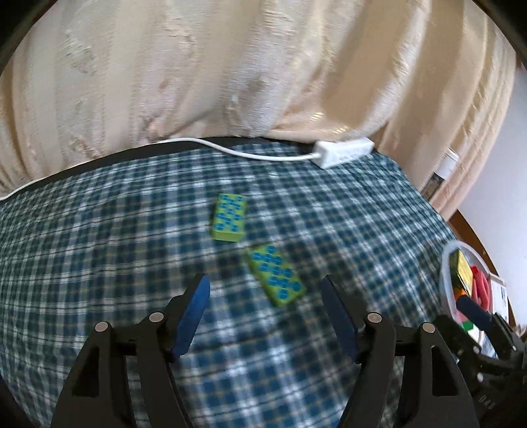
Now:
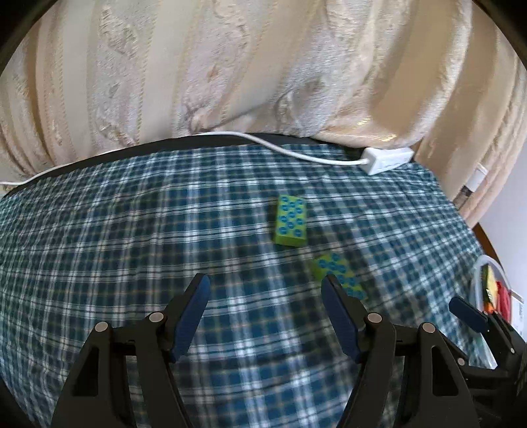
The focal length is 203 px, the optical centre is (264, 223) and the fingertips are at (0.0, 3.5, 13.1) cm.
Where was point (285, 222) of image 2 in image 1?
[223, 219]
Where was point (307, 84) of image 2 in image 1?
[249, 85]
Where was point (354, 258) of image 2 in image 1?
[296, 251]
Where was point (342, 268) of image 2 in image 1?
[278, 260]
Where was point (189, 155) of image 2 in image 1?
[146, 163]
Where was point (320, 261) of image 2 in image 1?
[255, 254]
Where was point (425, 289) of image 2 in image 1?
[381, 279]
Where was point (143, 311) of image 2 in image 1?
[101, 304]
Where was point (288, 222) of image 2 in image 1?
[225, 219]
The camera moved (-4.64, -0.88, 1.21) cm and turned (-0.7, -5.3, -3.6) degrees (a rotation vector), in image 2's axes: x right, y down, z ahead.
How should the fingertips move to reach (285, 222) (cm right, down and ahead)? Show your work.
Match in image 1: (223, 219)
Lens distortion: small
Corrected for the turn = (223, 219) rotated by (0.7, 5.3, 3.6) degrees = (243, 215)
Shift in x = 243 - 285 = -42 px
Pixels from centre = 243 - 264 = -21 px
Depth = (focal length * move right - pixels from centre * move ahead) / shift = (203 * (-4.64) - (-21) * 1.21) / (-42) = (-941.92 - (-25.41)) / (-42) = -916.51 / (-42) = 21.8 cm
Right of the camera = (x - centre x) * depth / focal length = (285 - 264) * 21.8 / 203 = 2.3 cm
Down from the camera = (y - centre y) * depth / focal length = (222 - 223) * 21.8 / 203 = -0.1 cm
From the fingertips = (right, down, depth) - fingertips = (2.3, -0.1, 21.8) - (0.0, 3.5, 13.1) = (2.3, -3.6, 8.7) cm
Is that point where the fingertips would close? no
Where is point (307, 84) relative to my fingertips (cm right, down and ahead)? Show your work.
Match in image 1: (249, 85)
Lens distortion: too large to triangulate
Estimated depth: about 23.3 cm
Right of the camera: about 6.0 cm
Down from the camera: about -19.5 cm
From the fingertips = (right, down, depth) - fingertips = (6.0, -19.5, 23.3) - (0.0, 3.5, 13.1) = (6.0, -23.0, 10.2) cm
Is that point where the fingertips would close? no
